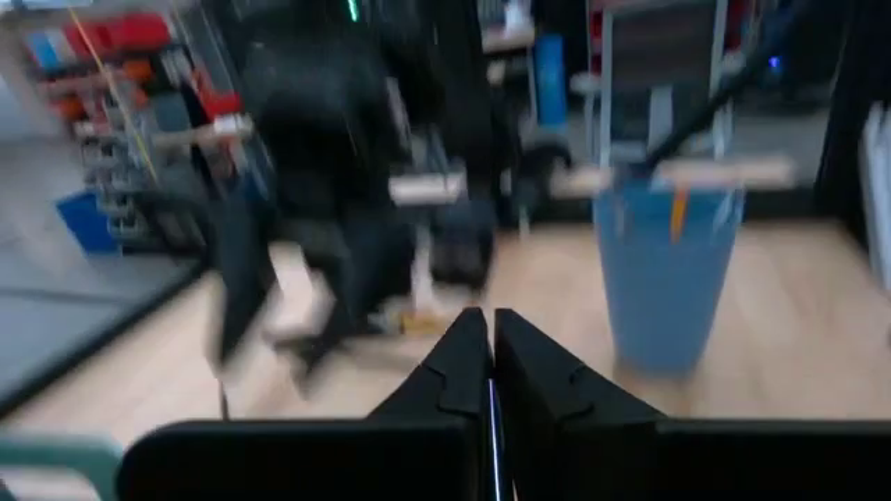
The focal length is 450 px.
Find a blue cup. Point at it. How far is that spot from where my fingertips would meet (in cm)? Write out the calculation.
Where the fingertips would meet: pixel (491, 333), depth ≈ 11.0 cm
Blue cup: pixel (663, 273), depth ≈ 26.1 cm
Forward = object depth − fingertip depth = 26.1 − 11.0 = 15.1 cm
Right of the fingertips ≈ 11.5 cm
Down from the fingertips ≈ -0.8 cm
Distance = √(forward² + right² + down²) = √(15.1² + 11.5² + (-0.8)²) = 19.0 cm
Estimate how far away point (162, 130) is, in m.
2.41
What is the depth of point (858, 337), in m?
0.32
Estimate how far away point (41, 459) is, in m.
0.20
